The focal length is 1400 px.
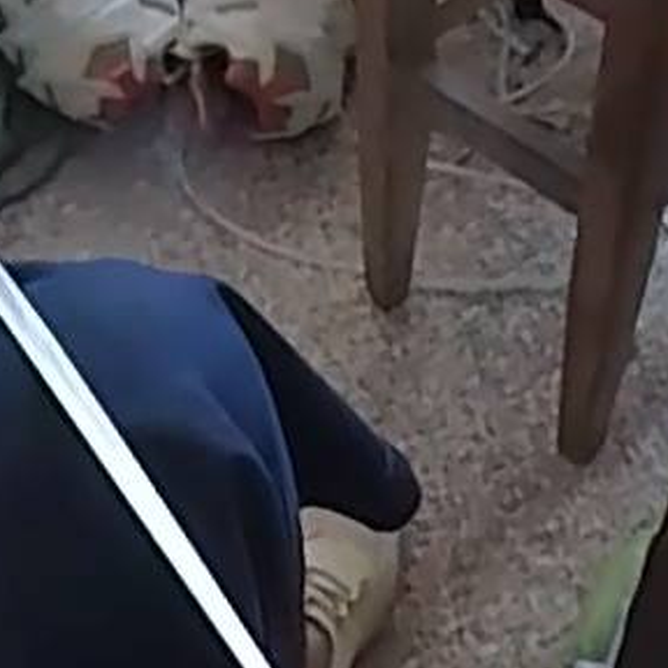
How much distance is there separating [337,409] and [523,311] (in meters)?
0.48

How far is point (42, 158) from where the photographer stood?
1156mm

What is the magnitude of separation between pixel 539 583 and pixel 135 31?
52.8 cm

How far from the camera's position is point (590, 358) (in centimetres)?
89.1

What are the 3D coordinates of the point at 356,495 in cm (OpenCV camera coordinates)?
(1.0, 7.4, 64.8)

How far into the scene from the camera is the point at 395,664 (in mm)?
897

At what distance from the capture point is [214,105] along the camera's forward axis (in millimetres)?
1156

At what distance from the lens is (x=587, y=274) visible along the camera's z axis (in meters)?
0.82

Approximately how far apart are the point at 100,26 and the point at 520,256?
37.6cm

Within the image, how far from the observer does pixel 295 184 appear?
116.0cm

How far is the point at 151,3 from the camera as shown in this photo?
1.12 metres

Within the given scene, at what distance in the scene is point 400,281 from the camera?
40.26 inches

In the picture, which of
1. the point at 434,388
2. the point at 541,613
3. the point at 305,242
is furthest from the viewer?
the point at 305,242

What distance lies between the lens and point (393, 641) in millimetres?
910

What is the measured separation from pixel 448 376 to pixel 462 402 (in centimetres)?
2.5

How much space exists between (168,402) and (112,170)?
0.78 meters

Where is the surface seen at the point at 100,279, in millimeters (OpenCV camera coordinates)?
(-76, -18, 460)

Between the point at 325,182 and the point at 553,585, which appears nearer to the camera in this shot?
the point at 553,585

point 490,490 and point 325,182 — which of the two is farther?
point 325,182

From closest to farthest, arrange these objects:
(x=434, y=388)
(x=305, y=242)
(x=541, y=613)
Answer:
1. (x=541, y=613)
2. (x=434, y=388)
3. (x=305, y=242)

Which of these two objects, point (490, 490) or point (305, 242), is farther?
point (305, 242)

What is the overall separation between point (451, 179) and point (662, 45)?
1.511 feet

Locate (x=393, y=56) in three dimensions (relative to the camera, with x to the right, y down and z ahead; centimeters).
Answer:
(3.7, -17.5, 87.3)
